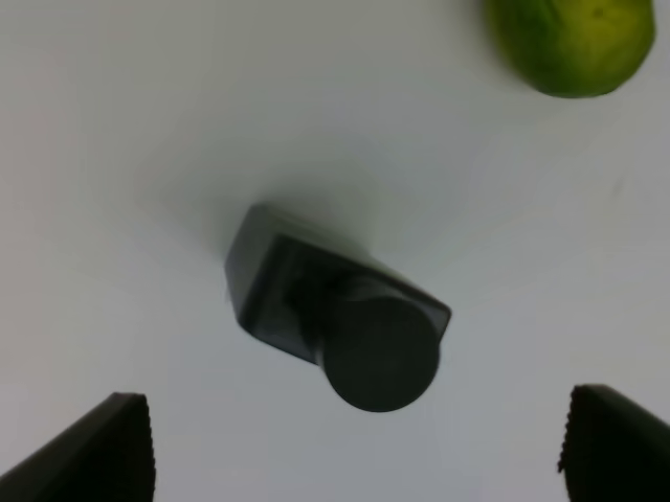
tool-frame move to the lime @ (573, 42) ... 3.4 in right, 2.2 in up, 6.1 in forward
